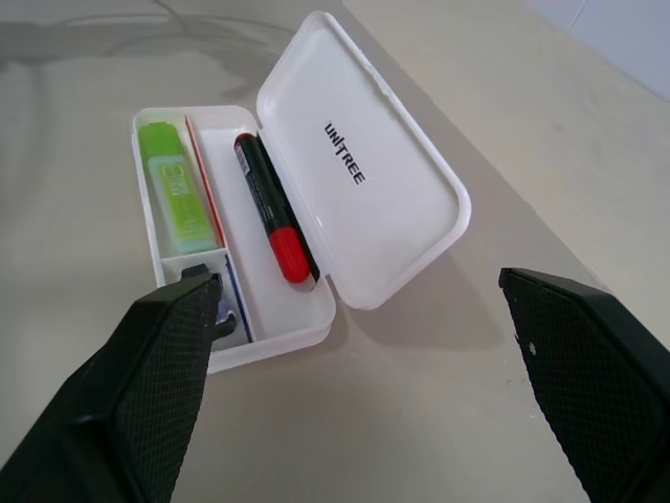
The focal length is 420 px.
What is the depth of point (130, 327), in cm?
6.8
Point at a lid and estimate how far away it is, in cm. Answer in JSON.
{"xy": [380, 204], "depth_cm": 23.6}
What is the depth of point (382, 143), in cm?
24.0
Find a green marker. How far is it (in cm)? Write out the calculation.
Position in the image: (165, 162)
Opposite edges: (156, 195), (192, 182)
Apparent size = √((192 − 156)² + (195 − 182)²) = 38 px
Real size ≈ 2.4 cm
Depth = focal length × real size ÷ apparent size = 420 × 2.4 ÷ 38 = 26.5 cm
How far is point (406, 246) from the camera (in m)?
0.219
